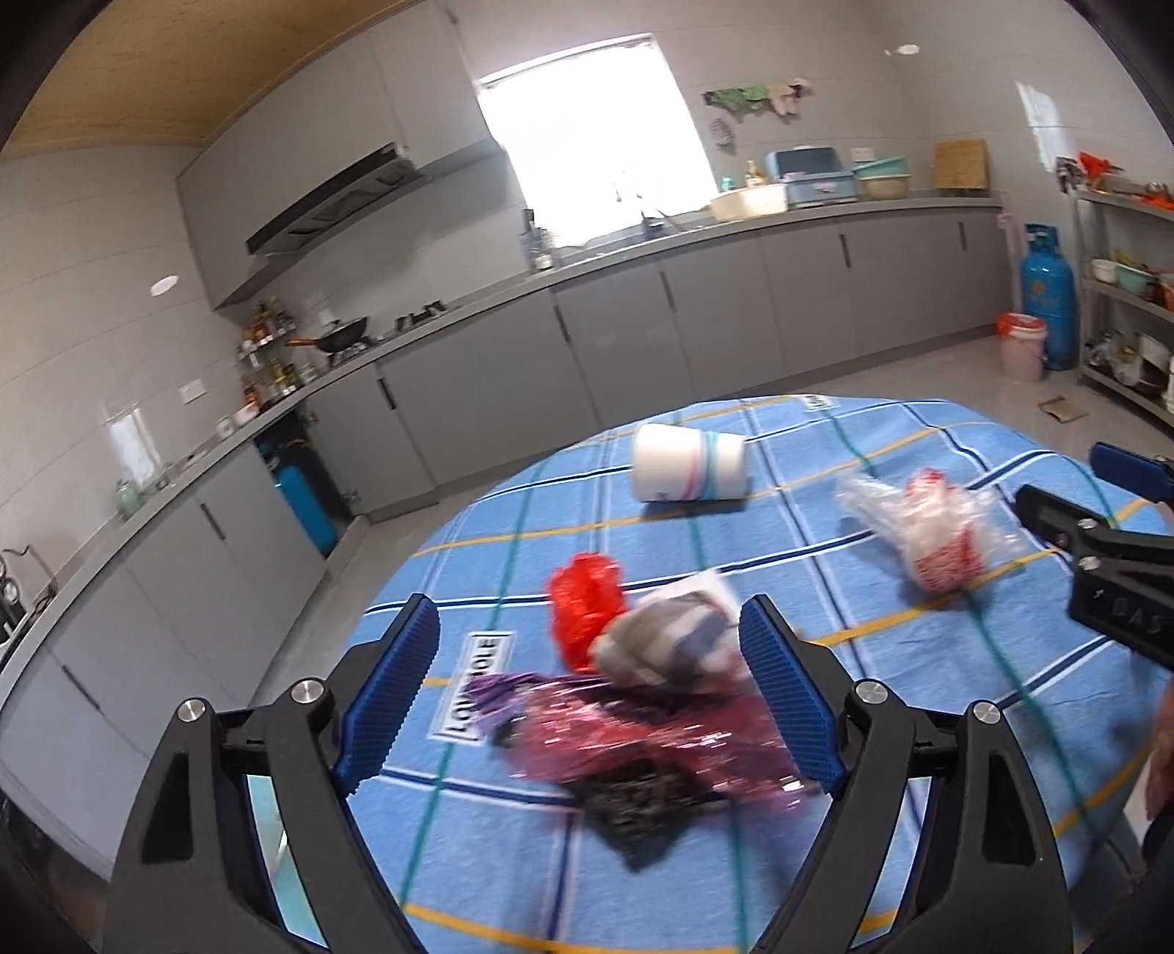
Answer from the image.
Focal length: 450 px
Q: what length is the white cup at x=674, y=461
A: 8.9 centimeters
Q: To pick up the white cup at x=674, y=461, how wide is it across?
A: 5.7 centimeters
